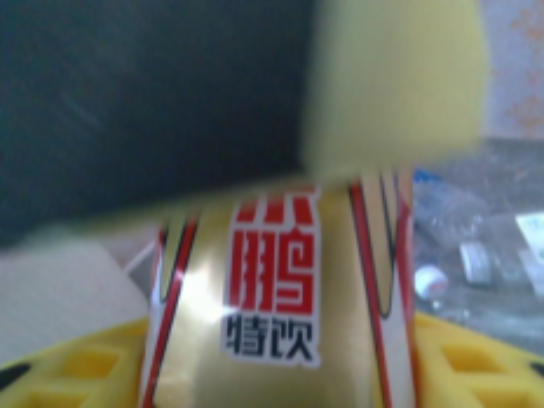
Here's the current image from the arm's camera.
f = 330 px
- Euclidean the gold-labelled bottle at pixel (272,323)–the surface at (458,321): 0.342 metres
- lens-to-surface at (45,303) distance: 0.360 metres
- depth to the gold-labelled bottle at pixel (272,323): 0.054 metres
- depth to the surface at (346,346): 0.053 metres
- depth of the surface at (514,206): 0.402 metres
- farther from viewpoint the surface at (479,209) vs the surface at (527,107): The surface at (527,107)
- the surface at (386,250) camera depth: 0.059 metres
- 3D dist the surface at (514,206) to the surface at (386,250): 0.439 metres
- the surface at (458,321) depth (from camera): 0.326 metres
